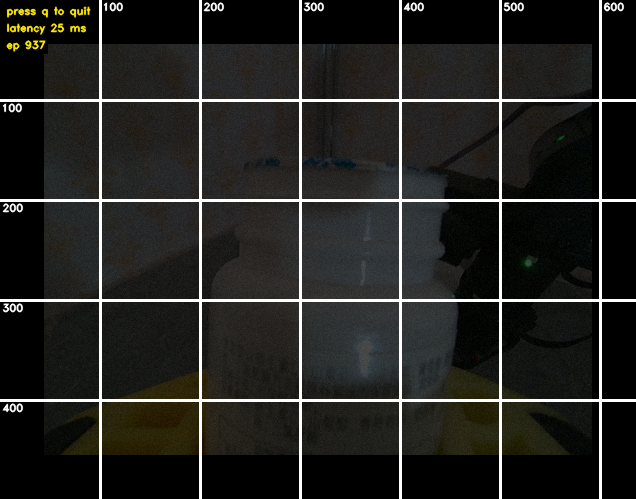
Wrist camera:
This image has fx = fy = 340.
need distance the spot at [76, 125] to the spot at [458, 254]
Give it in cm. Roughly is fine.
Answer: 47
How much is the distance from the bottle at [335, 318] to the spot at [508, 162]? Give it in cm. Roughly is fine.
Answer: 65
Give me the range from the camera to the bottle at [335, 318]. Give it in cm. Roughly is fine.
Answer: 5
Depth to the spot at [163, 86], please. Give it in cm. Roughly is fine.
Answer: 49
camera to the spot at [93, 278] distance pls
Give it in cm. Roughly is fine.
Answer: 50
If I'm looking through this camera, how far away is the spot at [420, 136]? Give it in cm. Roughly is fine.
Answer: 66
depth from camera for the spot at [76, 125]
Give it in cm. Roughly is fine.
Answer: 42
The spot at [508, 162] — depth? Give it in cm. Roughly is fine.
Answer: 58
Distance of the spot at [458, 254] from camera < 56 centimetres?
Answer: Yep.
